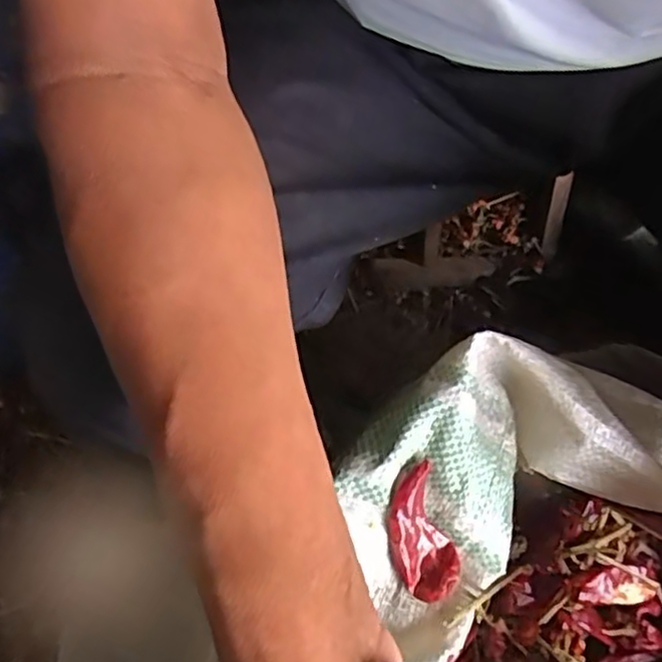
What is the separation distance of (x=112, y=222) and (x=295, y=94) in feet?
0.527

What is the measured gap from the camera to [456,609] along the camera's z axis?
368mm

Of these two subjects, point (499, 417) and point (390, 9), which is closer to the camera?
point (390, 9)

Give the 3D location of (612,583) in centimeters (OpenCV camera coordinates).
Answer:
(17.4, 15.6, 41.4)

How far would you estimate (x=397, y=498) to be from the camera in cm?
36.3

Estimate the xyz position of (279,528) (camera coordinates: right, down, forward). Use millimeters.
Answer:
(-16, 60, 203)

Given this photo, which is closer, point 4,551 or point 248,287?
point 248,287

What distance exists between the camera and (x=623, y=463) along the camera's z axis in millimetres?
363

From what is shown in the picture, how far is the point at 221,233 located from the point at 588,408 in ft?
0.752

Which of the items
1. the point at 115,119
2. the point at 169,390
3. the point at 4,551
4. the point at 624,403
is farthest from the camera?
the point at 4,551

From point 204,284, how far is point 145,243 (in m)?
0.025

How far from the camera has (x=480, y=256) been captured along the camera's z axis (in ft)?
2.658

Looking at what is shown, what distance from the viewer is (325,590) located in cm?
20.1

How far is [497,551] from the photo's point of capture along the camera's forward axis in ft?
1.206

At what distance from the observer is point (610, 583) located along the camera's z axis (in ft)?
1.355

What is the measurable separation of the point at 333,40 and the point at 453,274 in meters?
0.466

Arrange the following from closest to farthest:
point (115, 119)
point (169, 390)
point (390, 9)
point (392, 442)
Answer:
1. point (169, 390)
2. point (115, 119)
3. point (390, 9)
4. point (392, 442)

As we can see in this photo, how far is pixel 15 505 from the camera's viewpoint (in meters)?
0.690

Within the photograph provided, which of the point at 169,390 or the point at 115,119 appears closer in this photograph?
the point at 169,390

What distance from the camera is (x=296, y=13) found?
387 millimetres

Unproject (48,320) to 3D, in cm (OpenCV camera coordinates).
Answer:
(-14.2, -0.5, 33.6)

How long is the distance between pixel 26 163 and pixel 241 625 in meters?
0.279

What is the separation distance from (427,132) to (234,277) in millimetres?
225
